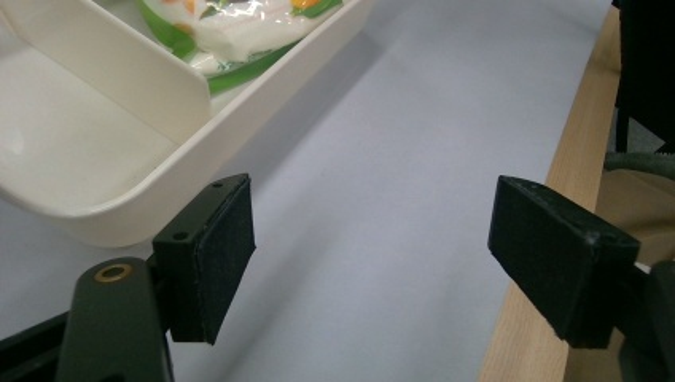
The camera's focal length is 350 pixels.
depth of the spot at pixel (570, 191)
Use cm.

23.1 cm.

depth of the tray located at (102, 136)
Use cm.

16.1 cm.

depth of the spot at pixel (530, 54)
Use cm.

28.6 cm.

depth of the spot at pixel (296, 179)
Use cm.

17.8 cm.

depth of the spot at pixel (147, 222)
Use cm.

12.5 cm.

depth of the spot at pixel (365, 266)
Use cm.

16.7 cm.

